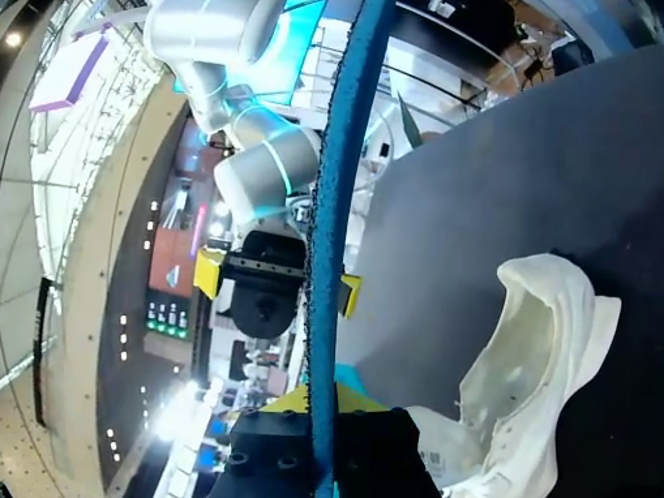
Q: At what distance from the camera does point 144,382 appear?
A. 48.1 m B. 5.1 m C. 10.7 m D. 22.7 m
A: B
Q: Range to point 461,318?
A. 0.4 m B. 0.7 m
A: A
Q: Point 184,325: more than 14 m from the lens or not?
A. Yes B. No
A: B
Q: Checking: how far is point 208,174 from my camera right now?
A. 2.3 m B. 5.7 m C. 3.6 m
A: B
